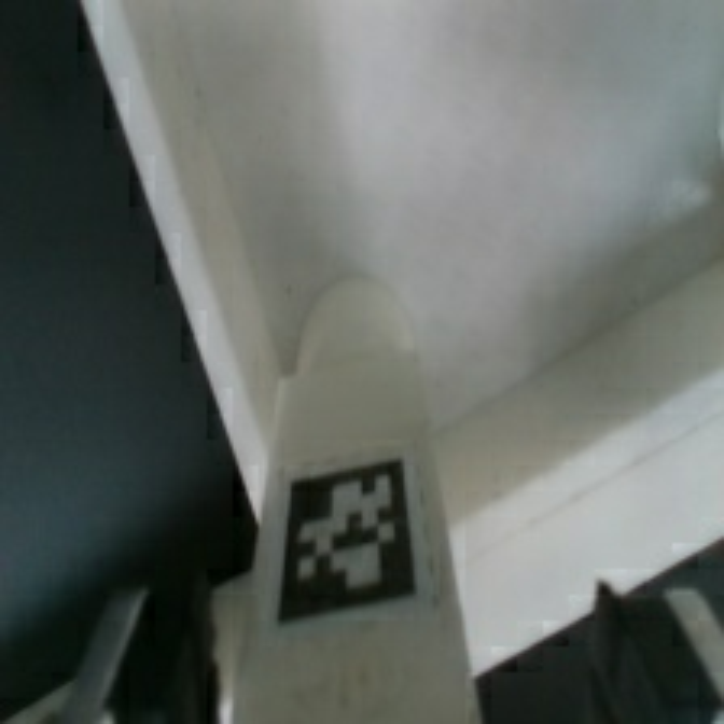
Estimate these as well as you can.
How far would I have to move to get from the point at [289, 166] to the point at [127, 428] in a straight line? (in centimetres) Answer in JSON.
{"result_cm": 6.5}

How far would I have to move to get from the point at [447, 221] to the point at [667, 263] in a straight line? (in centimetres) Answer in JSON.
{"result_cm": 6.0}

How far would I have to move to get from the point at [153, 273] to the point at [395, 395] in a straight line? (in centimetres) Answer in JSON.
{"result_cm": 7.3}

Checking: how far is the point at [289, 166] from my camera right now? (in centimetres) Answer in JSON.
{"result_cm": 13.0}

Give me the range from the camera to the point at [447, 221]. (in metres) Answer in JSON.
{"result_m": 0.135}

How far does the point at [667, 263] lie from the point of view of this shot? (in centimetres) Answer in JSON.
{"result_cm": 13.8}

